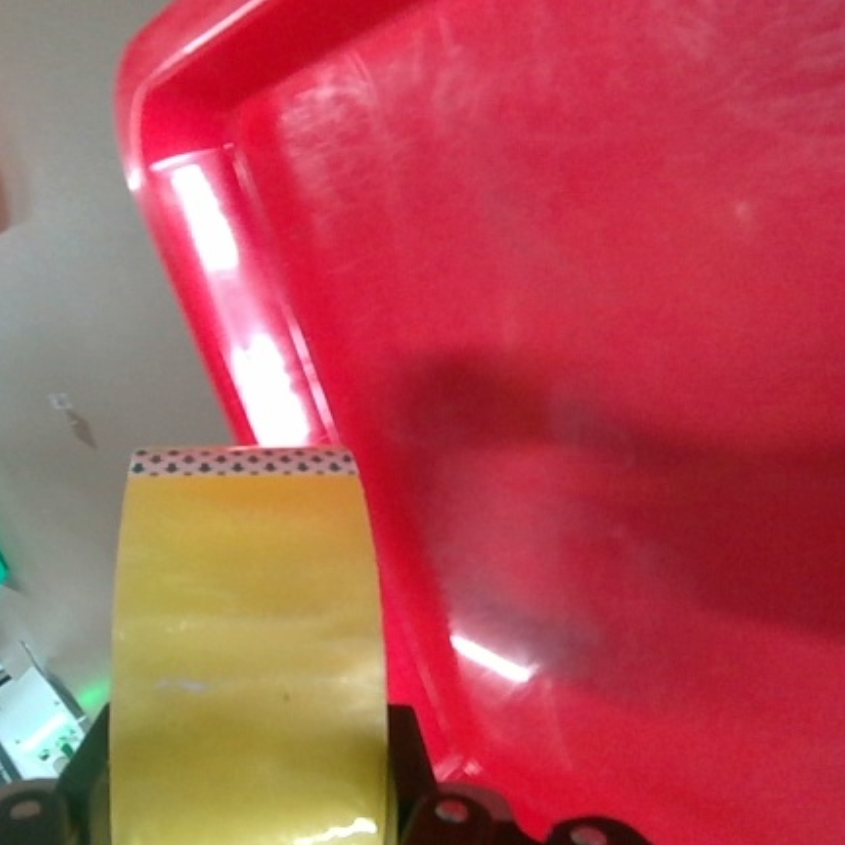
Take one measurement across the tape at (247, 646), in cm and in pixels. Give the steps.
True span ≈ 4.8 cm
Opposite edges: (112, 691), (384, 691)
Span in the image = 384 − 112 = 272 px
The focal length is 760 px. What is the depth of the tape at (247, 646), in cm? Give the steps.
Depth = focal length × true span ÷ span in the image = 760 × 4.8 ÷ 272 = 13.4 cm
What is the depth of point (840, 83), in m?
0.127
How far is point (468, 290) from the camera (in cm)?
20.7
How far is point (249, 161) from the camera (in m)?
0.246
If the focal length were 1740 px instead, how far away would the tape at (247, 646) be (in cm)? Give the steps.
Depth = focal length × true span ÷ span in the image = 1740 × 4.8 ÷ 272 = 30.7 cm
